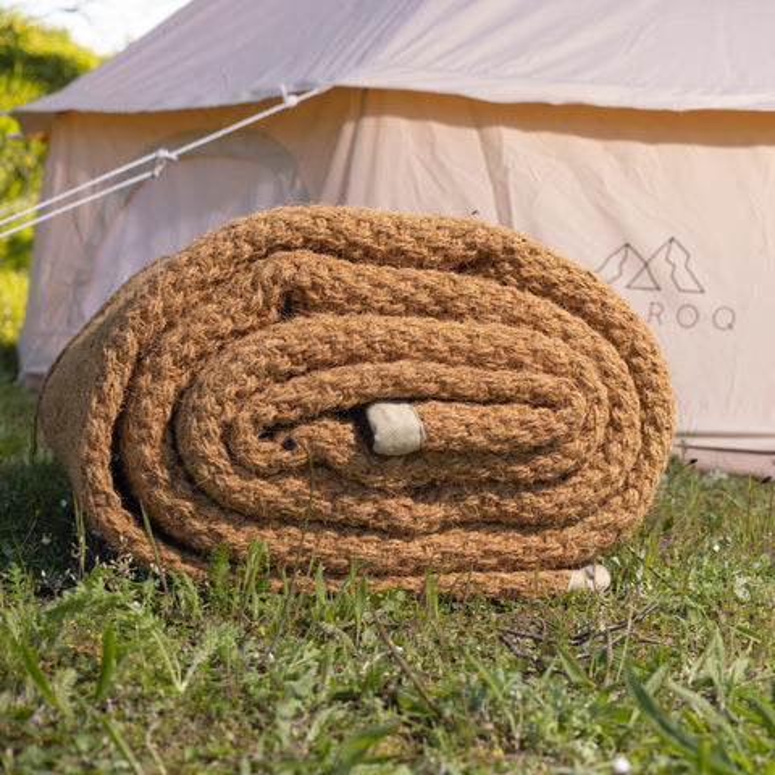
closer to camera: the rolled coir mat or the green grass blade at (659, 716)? The green grass blade.
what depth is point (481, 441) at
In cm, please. ~91.7 cm.
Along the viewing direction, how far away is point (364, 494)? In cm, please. ~92.7 cm.
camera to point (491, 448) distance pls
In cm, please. ~92.1 cm.
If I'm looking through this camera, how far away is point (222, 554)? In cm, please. ~90.4 cm.
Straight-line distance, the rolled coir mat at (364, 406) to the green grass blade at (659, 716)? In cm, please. ~29.3 cm.
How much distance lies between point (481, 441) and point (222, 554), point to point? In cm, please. ~19.6 cm.
